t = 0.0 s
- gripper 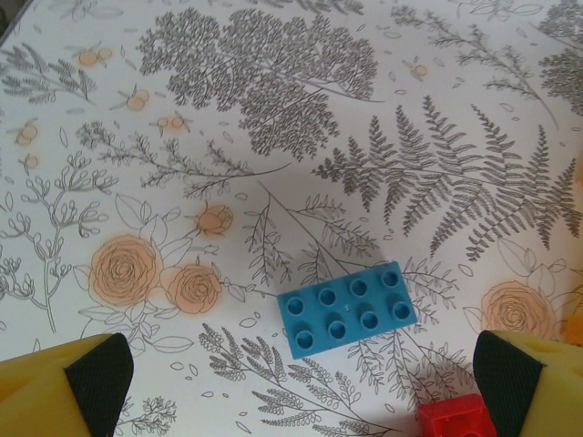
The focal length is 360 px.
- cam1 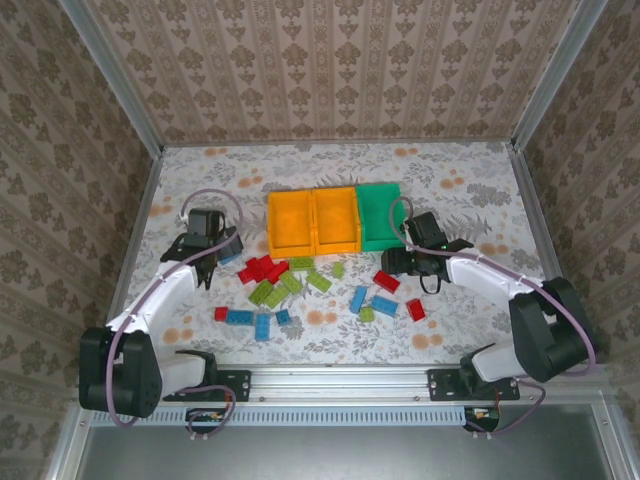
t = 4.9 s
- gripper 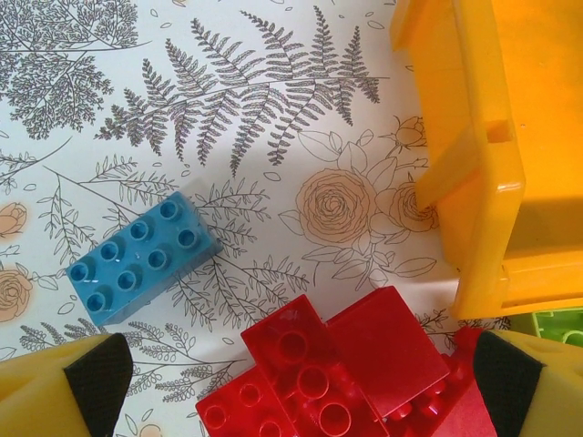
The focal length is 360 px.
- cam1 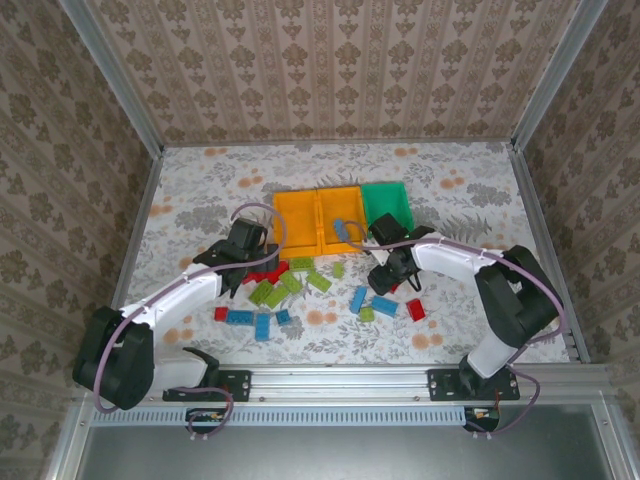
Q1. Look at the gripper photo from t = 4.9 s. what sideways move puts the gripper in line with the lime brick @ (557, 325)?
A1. It comes to 0.108 m right.

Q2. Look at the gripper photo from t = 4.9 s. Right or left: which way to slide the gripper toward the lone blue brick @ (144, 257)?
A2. Going by the photo, left.

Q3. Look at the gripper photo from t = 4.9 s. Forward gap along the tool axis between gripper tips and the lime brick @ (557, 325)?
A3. I'd say 0.044 m.

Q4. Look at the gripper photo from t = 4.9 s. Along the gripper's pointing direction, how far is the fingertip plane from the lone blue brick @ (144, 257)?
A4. 0.068 m in the pointing direction.

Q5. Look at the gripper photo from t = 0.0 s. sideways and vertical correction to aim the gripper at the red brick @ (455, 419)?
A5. 0.072 m right and 0.080 m down to line up with the red brick @ (455, 419).

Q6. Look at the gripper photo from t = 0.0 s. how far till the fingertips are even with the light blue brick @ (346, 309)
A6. 0.067 m forward.

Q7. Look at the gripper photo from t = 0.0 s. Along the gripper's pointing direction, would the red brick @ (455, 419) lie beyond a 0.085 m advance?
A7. Nope.

